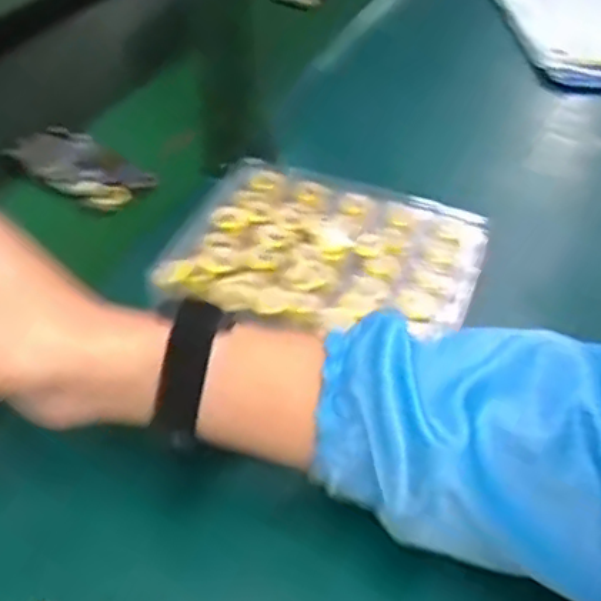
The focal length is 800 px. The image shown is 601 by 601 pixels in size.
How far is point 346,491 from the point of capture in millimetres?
381

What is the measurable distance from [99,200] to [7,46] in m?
0.544

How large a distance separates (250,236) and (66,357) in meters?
0.157

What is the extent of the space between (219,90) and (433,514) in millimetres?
364

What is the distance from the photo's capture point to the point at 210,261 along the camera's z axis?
0.467 metres

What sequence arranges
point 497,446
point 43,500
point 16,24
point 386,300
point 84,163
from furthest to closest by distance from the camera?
point 16,24 > point 84,163 > point 386,300 > point 43,500 > point 497,446

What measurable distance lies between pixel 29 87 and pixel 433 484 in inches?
36.80

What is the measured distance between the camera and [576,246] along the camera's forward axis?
2.502 feet

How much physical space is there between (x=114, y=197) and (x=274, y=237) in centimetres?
19.7

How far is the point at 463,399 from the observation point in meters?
0.352

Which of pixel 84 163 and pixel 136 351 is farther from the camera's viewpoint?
pixel 84 163

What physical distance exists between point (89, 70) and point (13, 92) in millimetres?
117

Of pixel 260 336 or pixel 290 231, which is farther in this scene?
pixel 290 231

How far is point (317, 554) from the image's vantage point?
0.412 meters

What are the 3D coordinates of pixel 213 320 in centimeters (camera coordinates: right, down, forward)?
(-4.3, 1.0, 39.6)

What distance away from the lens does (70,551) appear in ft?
1.327

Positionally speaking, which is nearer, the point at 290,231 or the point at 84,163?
the point at 290,231

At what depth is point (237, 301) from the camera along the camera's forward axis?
1.464ft

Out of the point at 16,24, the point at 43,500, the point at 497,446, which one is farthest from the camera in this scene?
the point at 16,24

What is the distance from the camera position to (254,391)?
0.380 meters

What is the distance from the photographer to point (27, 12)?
1013mm

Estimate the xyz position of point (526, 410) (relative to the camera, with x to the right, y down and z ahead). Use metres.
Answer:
(0.098, 0.048, 0.348)

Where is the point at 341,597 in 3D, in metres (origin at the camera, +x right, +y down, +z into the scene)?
(0.021, 0.147, 0.407)
